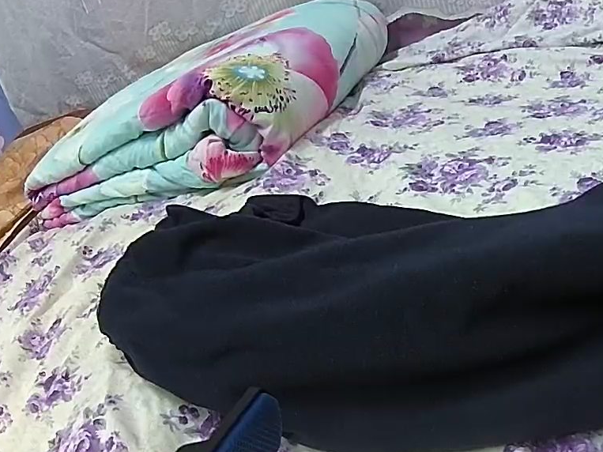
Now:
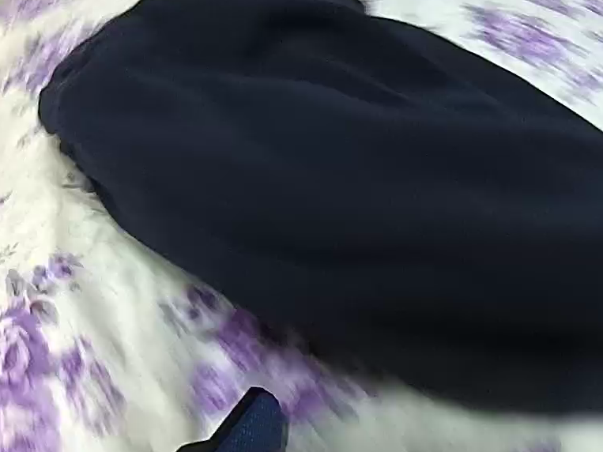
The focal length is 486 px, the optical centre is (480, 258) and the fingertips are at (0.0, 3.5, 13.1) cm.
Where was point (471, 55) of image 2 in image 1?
[386, 209]
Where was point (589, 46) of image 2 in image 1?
[517, 152]
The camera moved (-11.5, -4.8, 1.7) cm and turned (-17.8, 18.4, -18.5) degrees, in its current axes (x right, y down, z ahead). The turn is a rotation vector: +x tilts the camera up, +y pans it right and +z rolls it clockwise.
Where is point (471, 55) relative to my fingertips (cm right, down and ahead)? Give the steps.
Match in image 1: (386, 209)
Lens distortion: large, but it has little effect on this depth
Without the rotation = (386, 209) rotated by (17.8, -18.4, 18.5) degrees = (243, -34)
Shift in x = 243 - 471 = -228 px
Pixels from centre = 243 - 480 = -237 px
Depth = (focal length * move right - pixels from centre * move ahead) / shift = (486 * (-11.5) - (-237) * 1.7) / (-228) = (-5589 - (-402.9)) / (-228) = -5186.1 / (-228) = 22.7 cm
Right of the camera: about -0.4 cm
Down from the camera: about -10.1 cm
From the fingertips = (right, down, depth) - fingertips = (-0.4, -10.1, 22.7) - (0.0, 3.5, 13.1) = (-0.4, -13.6, 9.6) cm
Would closing now pinch that exact spot? no
